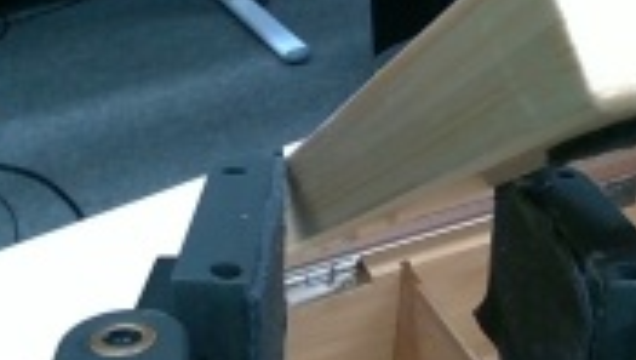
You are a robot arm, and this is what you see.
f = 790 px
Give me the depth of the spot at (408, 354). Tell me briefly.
30 cm from the camera.
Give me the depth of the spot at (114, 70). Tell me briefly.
194 cm from the camera.
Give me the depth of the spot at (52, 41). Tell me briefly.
206 cm from the camera.
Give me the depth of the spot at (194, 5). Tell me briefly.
225 cm from the camera.
